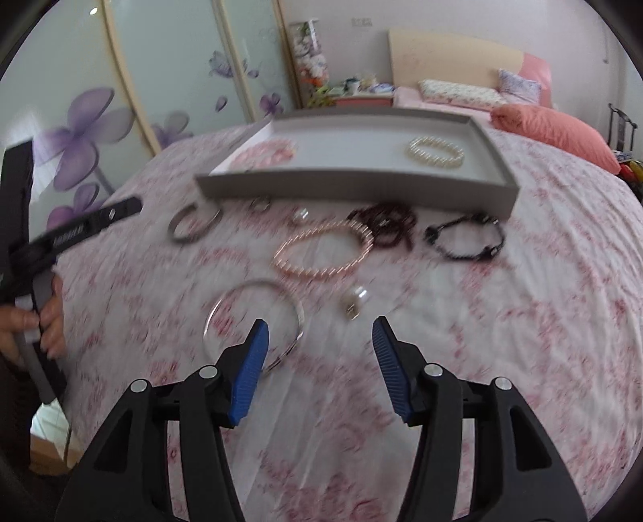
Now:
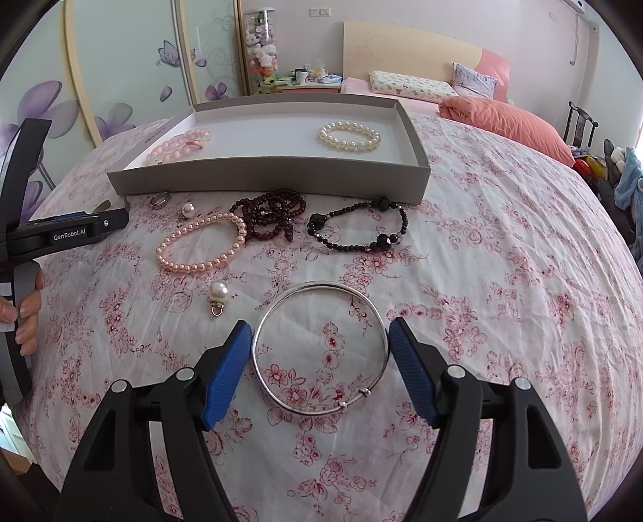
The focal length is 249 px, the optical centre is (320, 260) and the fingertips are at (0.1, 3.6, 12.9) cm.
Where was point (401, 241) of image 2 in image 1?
[500, 252]
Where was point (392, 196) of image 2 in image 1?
[487, 211]
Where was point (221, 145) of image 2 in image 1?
[312, 155]
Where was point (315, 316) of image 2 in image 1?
[443, 317]
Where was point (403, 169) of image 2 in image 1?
[495, 187]
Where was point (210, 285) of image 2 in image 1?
[340, 290]
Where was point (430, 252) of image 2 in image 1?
[522, 262]
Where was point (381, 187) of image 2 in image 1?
[476, 202]
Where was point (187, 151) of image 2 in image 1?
[277, 160]
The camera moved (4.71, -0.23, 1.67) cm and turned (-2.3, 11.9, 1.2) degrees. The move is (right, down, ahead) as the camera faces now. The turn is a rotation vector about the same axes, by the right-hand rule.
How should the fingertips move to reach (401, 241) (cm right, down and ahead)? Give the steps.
In image 1: (500, 252)
Lens distortion: too large to triangulate
Estimated depth: about 16.0 cm
Right of the camera: about 5.4 cm
Down from the camera: about -1.3 cm
From the fingertips = (right, down, depth) - fingertips = (5.4, -1.3, 16.0) - (0.1, 3.6, 12.9) = (5.3, -4.9, 3.1) cm
Between the fingers? no
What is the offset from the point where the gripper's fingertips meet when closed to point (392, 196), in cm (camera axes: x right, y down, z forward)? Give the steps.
In image 1: (487, 211)
Lens distortion: too large to triangulate
Estimated depth: about 17.8 cm
Right of the camera: about 5.4 cm
Down from the camera: about -4.9 cm
From the fingertips = (right, down, depth) - fingertips = (5.4, -4.9, 17.8) - (0.1, 3.6, 12.9) = (5.3, -8.5, 4.9) cm
Between the fingers? no
